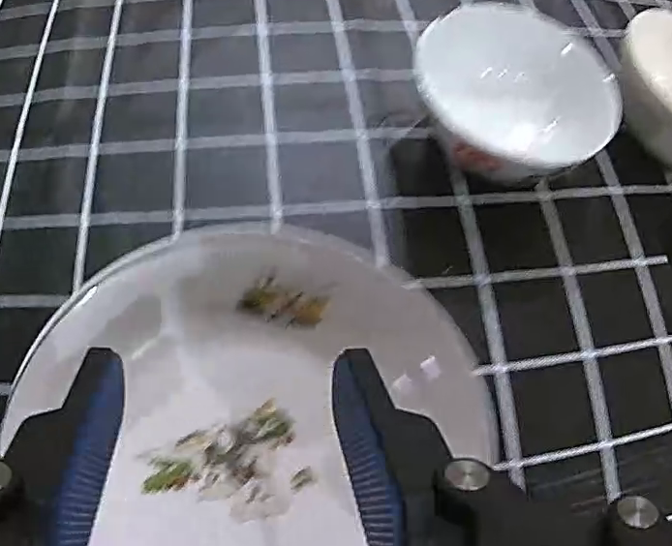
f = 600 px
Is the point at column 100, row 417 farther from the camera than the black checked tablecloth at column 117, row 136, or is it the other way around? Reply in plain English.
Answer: The black checked tablecloth at column 117, row 136.
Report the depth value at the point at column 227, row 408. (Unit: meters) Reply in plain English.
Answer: About 0.239 m from the camera.
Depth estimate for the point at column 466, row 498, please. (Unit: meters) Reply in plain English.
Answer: It's about 0.077 m away.
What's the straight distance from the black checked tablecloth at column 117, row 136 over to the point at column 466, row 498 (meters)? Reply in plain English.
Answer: Roughly 0.297 m in a straight line.
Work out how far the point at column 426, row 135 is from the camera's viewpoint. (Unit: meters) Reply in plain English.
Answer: Depth: 0.333 m.
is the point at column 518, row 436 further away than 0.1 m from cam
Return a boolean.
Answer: true
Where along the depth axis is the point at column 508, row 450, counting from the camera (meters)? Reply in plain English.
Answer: Its depth is about 0.257 m.
